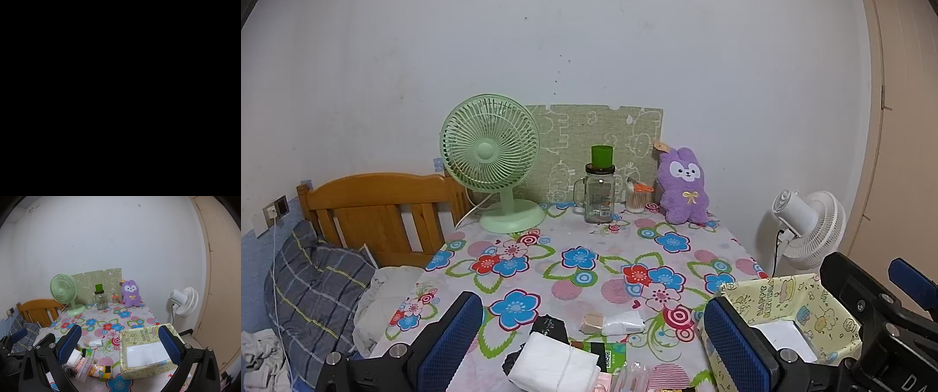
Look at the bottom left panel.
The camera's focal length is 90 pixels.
Input: the yellow cartoon-print box at pixel (144, 349) vs the white floor fan at pixel (183, 301), which is further away
[1] the yellow cartoon-print box
[2] the white floor fan
Output: [2]
Input: Please tell me the depth of the spot at (84, 223) as seen from the camera.
[1] 380 mm
[2] 550 mm
[3] 795 mm
[4] 263 mm
Output: [2]
Input: What's the distance to the spot at (59, 262) from the camera position?
[1] 655 mm
[2] 324 mm
Output: [1]
Input: From the camera, how far is the spot at (103, 329)?
[1] 478 mm
[2] 975 mm
Output: [1]
Input: What's the depth to the spot at (89, 277)?
[1] 1400 mm
[2] 737 mm
[3] 388 mm
Output: [2]
Input: What's the distance from my viewpoint to the spot at (188, 250)?
[1] 334 mm
[2] 672 mm
[3] 474 mm
[4] 236 mm
Output: [2]
Input: Is the spot at (88, 340) more than 200 mm from where the picture was taken?
[1] No
[2] Yes
Output: [2]
Input: Need depth of the spot at (92, 318) from the camera.
[1] 591 mm
[2] 2458 mm
[3] 1528 mm
[4] 950 mm
Output: [1]
